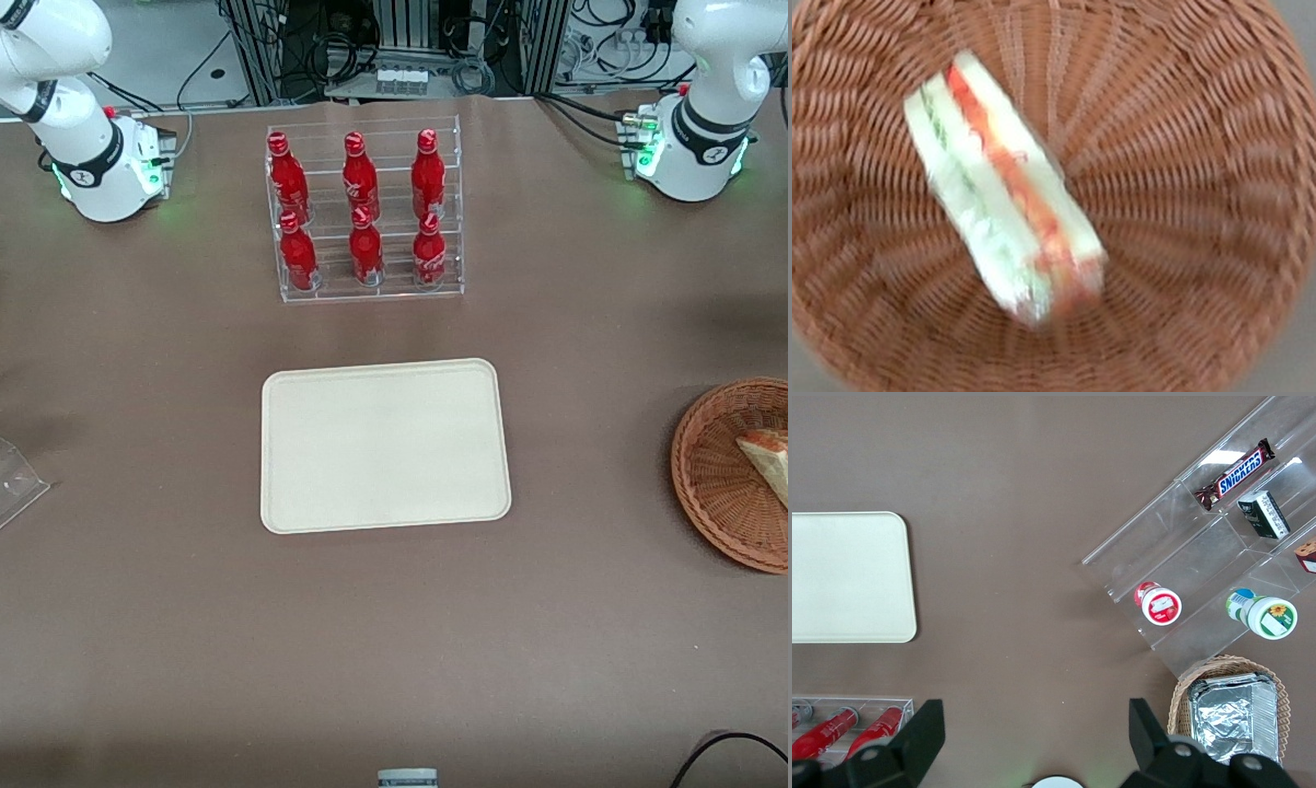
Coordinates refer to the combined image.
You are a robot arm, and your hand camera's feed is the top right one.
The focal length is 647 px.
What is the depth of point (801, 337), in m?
0.34
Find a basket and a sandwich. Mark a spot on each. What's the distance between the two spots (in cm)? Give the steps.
Basket: pixel (1222, 105), depth ≈ 35.4 cm
Sandwich: pixel (1005, 192), depth ≈ 27.4 cm
Offset in the image plane ≈ 12.4 cm
Depth offset = 35.4 - 27.4 = 8.0 cm
Distance = √(offset in the image plane² + depth offset²) = √(12.4² + 8.0²) = 14.8 cm
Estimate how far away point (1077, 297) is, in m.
0.27
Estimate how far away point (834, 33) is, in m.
0.32
